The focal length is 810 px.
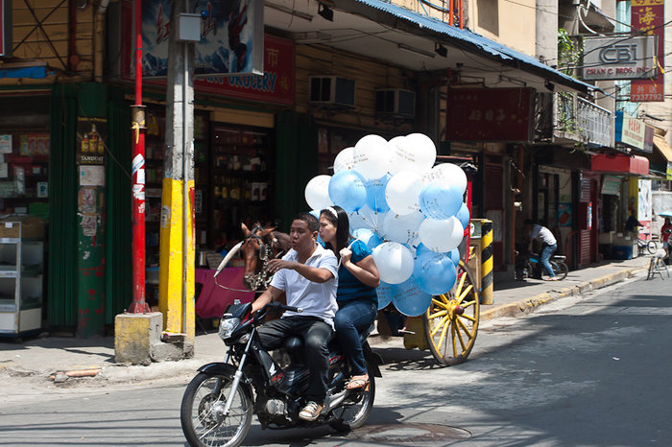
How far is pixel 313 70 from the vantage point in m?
14.8

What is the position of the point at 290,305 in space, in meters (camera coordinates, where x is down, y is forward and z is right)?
(0.64, 6.27, -0.35)

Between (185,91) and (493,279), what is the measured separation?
42.7 ft

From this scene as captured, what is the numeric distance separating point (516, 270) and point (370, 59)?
308 inches

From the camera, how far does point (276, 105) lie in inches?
542

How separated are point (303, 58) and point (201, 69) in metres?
4.24

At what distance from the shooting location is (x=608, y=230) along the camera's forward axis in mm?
31656

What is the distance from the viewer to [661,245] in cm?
3509

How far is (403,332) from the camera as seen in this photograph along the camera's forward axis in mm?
8930

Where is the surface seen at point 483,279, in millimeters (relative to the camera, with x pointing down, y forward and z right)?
(1045, 15000, 2743)

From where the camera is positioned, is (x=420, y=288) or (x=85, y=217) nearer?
(x=420, y=288)

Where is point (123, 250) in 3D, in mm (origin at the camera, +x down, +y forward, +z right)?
(377, 11102, -2929)

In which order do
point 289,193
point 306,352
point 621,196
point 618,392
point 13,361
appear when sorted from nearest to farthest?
point 306,352, point 618,392, point 13,361, point 289,193, point 621,196

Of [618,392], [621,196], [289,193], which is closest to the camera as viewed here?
[618,392]

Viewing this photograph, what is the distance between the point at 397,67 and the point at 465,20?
3.82 meters

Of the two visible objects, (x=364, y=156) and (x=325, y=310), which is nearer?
(x=325, y=310)

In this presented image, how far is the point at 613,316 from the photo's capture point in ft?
46.3

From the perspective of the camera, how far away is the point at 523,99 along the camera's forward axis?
55.9 feet

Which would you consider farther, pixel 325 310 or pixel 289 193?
pixel 289 193

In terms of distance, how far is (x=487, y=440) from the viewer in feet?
20.3

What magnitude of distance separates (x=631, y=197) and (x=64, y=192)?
1127 inches

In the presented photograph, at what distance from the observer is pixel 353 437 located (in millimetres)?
6328

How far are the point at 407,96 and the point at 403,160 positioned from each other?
887 centimetres
